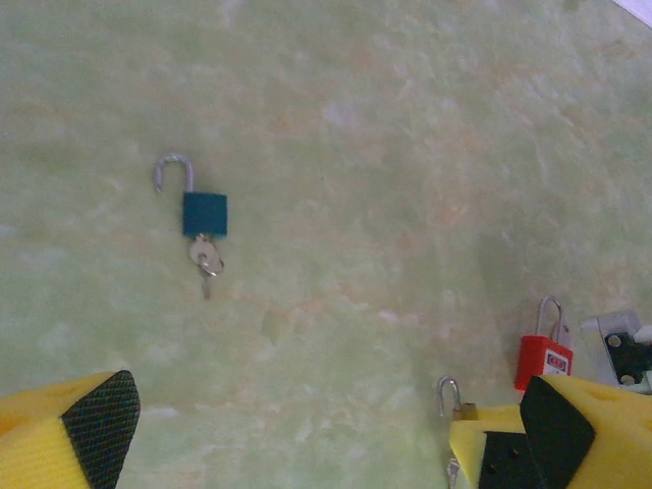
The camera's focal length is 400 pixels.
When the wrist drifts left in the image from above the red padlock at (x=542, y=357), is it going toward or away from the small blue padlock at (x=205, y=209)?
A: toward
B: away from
A
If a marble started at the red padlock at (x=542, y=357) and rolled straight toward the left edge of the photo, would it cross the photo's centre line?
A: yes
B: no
A
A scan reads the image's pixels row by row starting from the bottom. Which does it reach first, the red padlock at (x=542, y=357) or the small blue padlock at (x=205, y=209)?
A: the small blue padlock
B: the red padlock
B
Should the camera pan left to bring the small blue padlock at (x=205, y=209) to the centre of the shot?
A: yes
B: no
A
